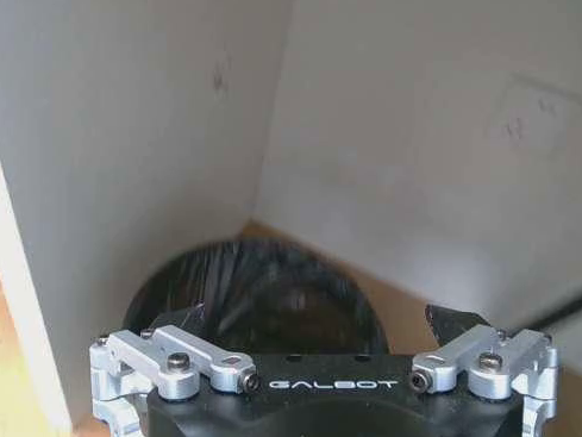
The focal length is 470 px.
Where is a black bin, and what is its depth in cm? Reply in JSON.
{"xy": [258, 293], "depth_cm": 53.1}
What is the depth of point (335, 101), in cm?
72.1
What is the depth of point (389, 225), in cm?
81.3
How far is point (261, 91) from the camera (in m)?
0.701
